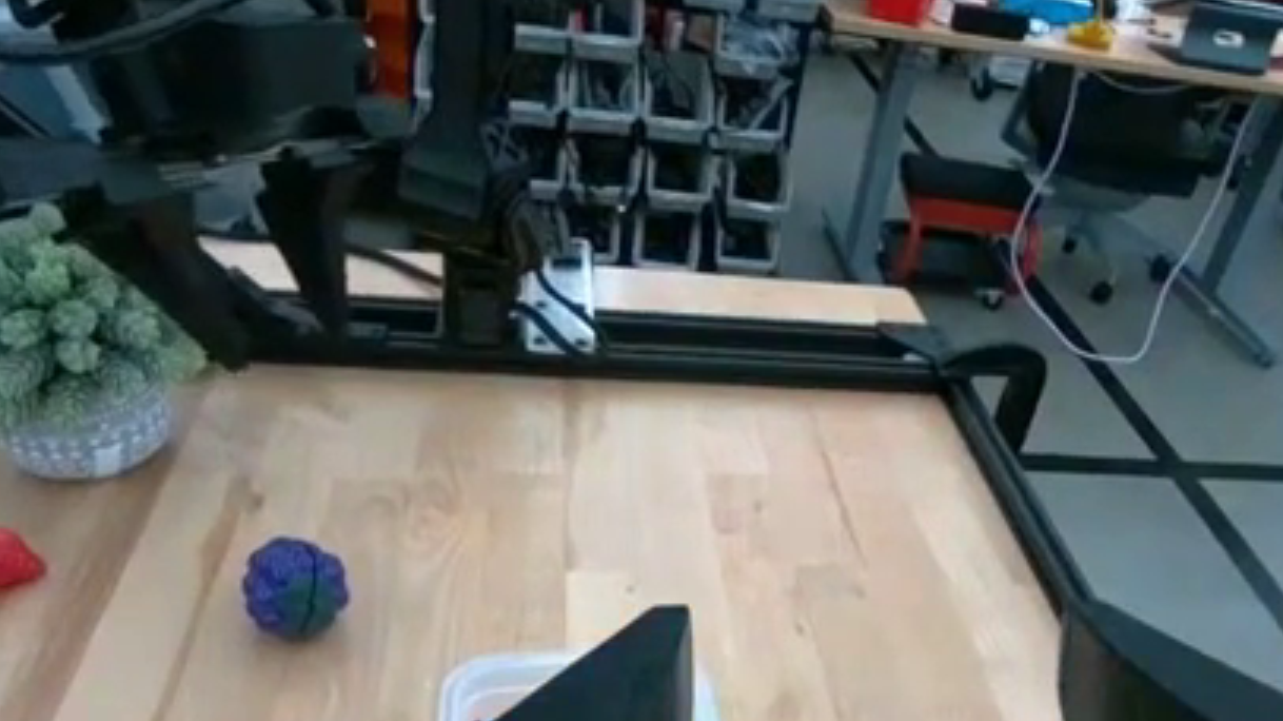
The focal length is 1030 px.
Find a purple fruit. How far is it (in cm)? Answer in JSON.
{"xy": [298, 580], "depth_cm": 51.0}
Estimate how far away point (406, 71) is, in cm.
258.8
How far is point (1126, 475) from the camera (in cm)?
236.3
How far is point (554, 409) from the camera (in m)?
0.73
